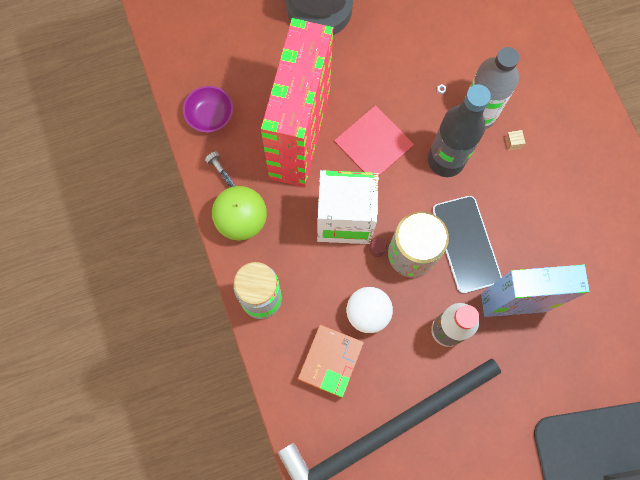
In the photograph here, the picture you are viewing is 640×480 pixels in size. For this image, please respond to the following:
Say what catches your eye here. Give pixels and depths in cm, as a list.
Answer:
- box (534, 290): 92.5 cm
- bottle (459, 133): 99.5 cm

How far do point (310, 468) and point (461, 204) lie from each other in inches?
17.82

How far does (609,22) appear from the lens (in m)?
1.89

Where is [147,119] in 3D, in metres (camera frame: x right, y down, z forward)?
(-0.428, -0.299, 1.812)

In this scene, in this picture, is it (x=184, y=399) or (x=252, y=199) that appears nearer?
(x=252, y=199)

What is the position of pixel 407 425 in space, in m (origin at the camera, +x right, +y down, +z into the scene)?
(0.123, 0.261, 1.028)

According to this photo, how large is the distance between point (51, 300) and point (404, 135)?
0.98m

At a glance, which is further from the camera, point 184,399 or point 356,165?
point 184,399

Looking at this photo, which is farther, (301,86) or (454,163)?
(454,163)

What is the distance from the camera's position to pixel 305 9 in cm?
113.3

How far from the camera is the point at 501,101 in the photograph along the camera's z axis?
3.488 ft

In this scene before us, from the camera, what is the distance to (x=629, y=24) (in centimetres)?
189.1

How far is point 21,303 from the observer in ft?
5.57

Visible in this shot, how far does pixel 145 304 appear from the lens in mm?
1699

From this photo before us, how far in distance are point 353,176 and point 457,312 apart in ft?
0.76

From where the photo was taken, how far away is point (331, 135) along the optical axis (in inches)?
45.64

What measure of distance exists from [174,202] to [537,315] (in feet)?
3.19

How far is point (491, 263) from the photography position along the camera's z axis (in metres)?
1.10
